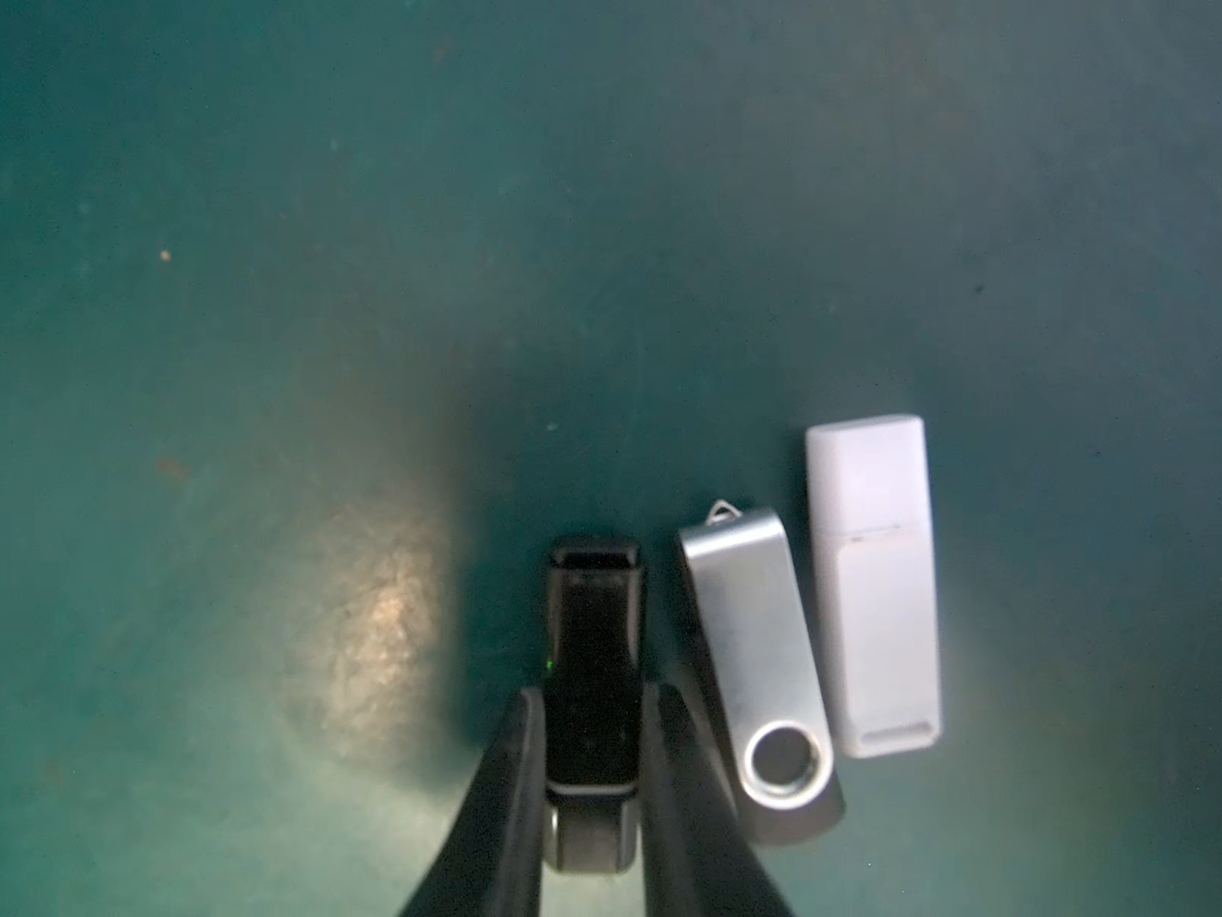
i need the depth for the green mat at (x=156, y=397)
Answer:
roughly 8.6 centimetres
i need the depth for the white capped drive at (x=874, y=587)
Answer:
roughly 8.8 centimetres
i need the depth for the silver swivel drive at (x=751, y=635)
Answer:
roughly 8.6 centimetres
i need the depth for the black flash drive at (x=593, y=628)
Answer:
roughly 8.4 centimetres
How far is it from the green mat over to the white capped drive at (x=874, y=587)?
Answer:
roughly 12.5 centimetres
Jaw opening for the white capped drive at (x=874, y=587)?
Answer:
roughly 2.0 centimetres
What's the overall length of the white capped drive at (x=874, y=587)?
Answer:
roughly 5.5 centimetres
